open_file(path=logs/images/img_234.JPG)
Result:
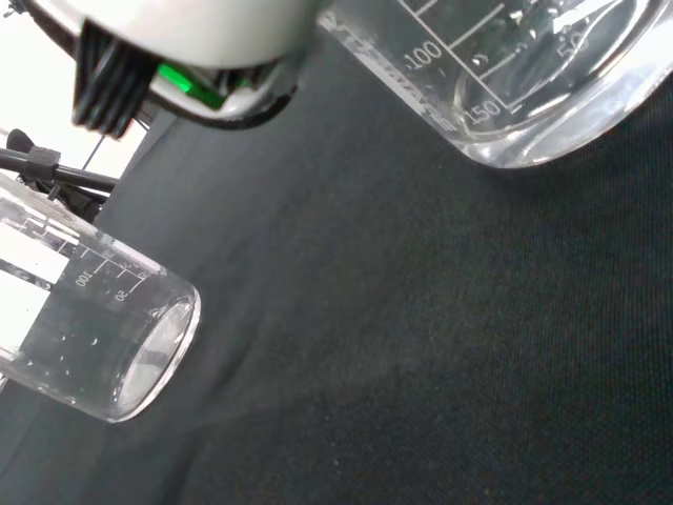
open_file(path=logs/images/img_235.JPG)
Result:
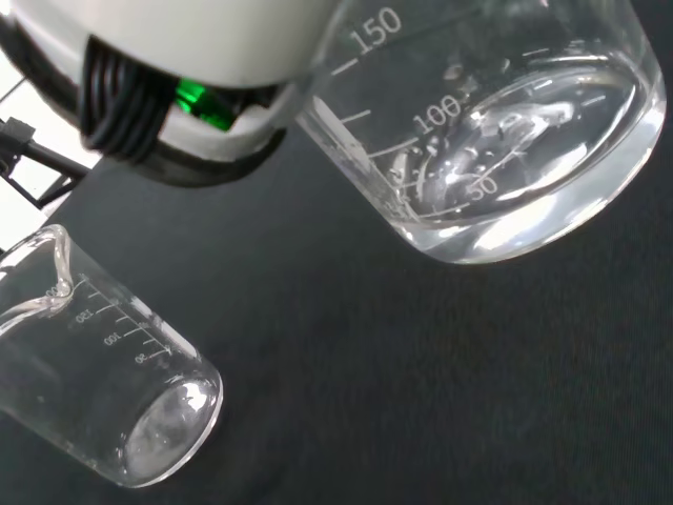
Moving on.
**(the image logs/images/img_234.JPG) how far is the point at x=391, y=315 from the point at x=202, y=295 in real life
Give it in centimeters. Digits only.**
13.6

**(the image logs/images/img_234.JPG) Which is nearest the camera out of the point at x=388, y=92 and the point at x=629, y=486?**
point at x=629, y=486

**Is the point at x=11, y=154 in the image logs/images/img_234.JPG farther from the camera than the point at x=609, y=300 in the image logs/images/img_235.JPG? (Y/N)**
Y

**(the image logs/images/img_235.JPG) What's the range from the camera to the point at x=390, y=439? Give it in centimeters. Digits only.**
21.4

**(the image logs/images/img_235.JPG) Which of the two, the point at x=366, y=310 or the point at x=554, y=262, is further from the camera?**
point at x=366, y=310

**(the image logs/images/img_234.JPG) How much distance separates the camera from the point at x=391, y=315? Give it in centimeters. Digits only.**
15.0

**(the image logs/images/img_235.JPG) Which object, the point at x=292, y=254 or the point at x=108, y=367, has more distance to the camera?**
point at x=292, y=254

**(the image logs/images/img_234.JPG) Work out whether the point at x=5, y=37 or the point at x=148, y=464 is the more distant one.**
point at x=5, y=37

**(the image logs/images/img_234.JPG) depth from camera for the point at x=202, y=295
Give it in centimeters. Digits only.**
26.7

